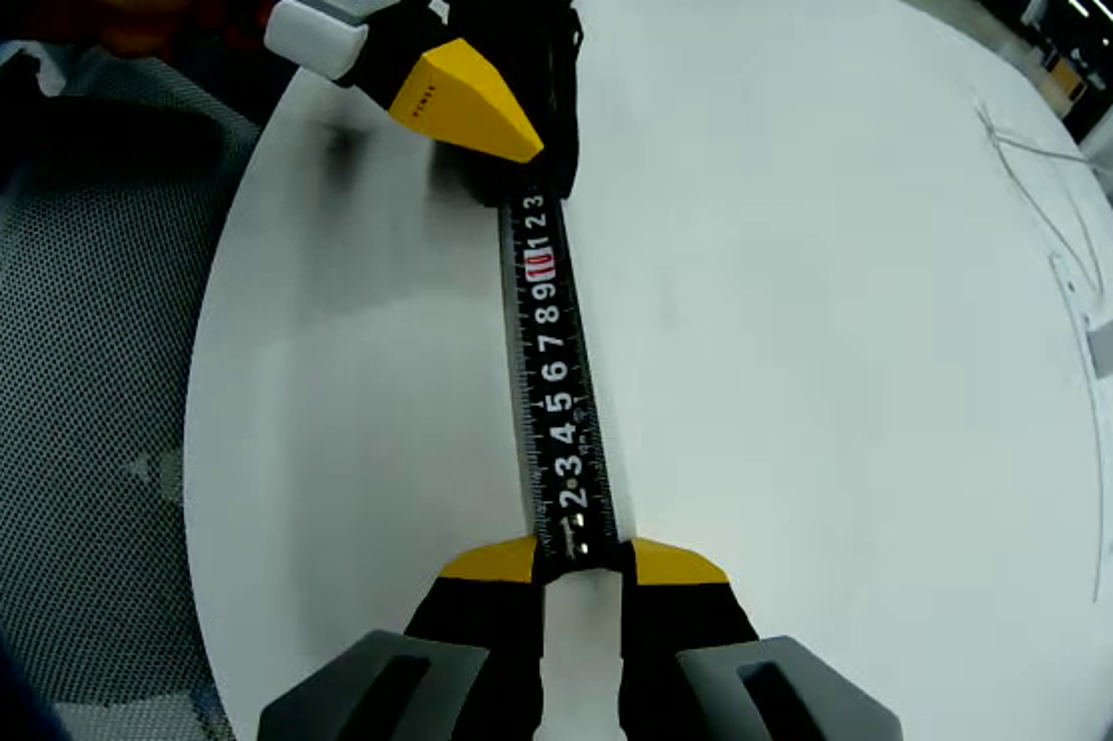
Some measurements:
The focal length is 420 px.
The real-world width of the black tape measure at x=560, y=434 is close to 2.3 centimeters.
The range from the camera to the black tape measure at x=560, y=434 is 11.6 centimeters.
